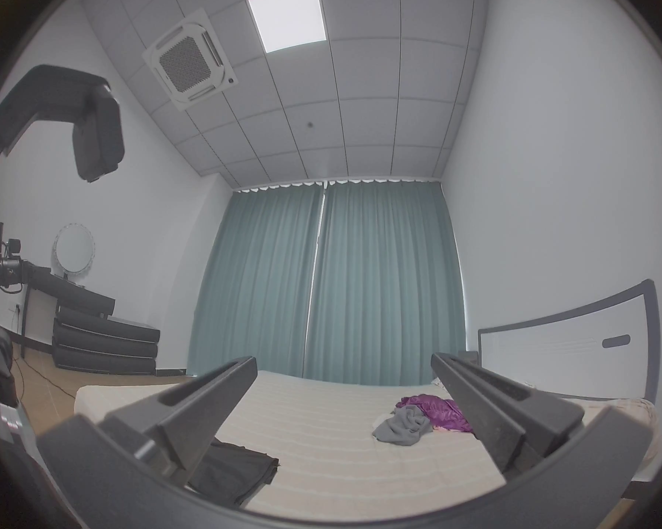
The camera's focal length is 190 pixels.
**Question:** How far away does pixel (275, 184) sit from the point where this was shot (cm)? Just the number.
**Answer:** 288.0

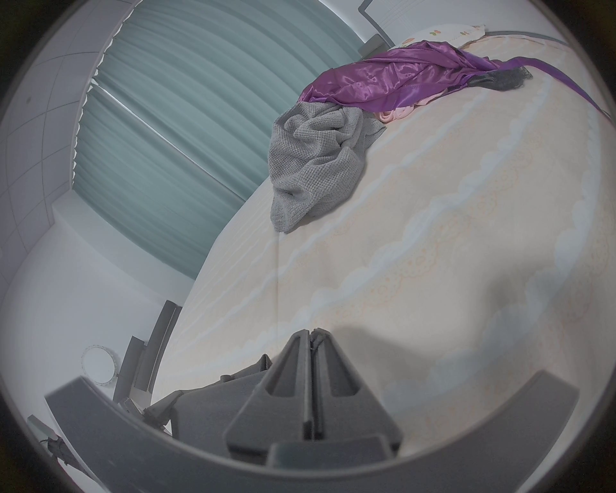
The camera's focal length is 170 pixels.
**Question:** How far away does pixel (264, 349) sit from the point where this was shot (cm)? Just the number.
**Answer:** 13.9

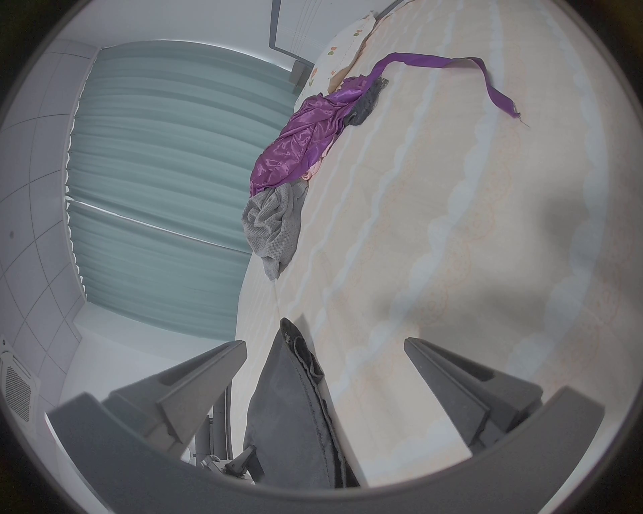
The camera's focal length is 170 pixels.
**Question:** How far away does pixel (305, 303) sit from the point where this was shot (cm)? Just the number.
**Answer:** 24.1

